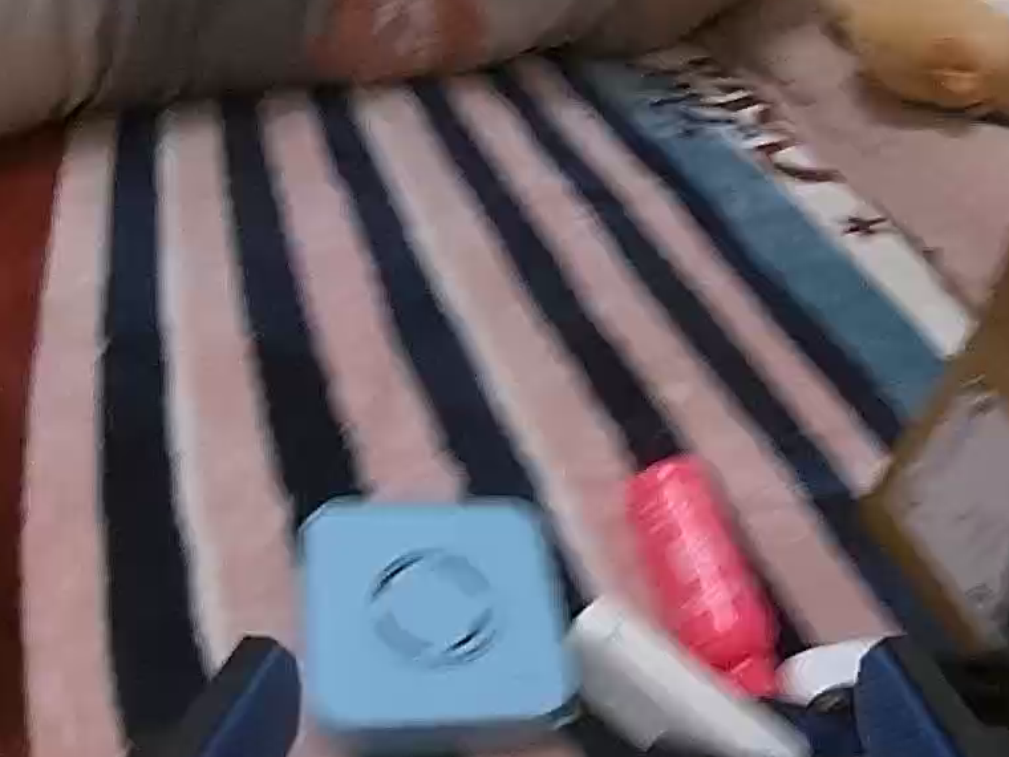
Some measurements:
In image terms, which way, left or right, should the gripper shift to go from the pink bottle at (697, 579) over to the plush toy?
Right.
Flicking between left and right images of a stereo camera here, which would appear to jump less: the pink bottle at (697, 579) or the plush toy?
The plush toy.
Would a robot be mistaken if it reported that the pink bottle at (697, 579) appears right of the plush toy in the camera image?
Yes.
If both were the same real size, which would look bigger in the photo: the pink bottle at (697, 579) or the plush toy?
The pink bottle.
